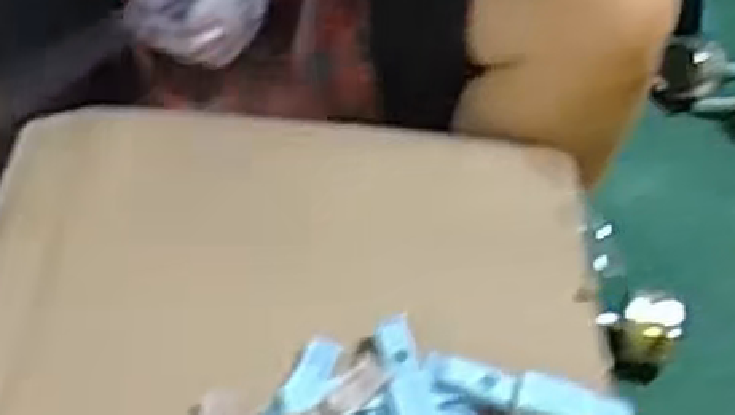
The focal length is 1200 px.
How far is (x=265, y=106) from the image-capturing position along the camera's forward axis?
938mm

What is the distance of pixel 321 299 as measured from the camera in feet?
2.280

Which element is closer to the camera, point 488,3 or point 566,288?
point 566,288

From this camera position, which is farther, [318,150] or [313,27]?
[313,27]

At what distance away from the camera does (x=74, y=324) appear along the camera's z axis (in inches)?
25.68

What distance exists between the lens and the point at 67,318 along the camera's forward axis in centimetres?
65.2

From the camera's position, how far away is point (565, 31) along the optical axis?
0.739 m

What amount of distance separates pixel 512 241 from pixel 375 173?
3.82 inches

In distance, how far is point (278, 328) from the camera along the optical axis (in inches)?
27.04

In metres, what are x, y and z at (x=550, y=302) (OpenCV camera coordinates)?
(0.100, 0.052, 0.672)

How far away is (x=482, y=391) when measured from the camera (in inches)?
23.64

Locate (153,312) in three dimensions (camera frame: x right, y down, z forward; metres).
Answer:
(-0.123, 0.060, 0.682)

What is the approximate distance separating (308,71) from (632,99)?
0.257 metres

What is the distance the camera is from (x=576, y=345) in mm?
655

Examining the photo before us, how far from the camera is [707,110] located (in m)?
1.311

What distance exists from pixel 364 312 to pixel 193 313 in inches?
3.85

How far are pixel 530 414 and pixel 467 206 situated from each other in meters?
0.156

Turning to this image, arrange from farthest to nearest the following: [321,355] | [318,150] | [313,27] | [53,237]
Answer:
[313,27], [318,150], [53,237], [321,355]

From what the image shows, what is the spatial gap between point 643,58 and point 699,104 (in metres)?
0.597

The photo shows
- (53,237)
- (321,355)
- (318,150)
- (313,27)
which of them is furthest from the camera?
(313,27)

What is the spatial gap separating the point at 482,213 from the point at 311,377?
165 mm

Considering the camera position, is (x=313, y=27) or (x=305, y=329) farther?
(x=313, y=27)

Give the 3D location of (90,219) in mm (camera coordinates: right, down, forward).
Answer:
(-163, 7, 694)
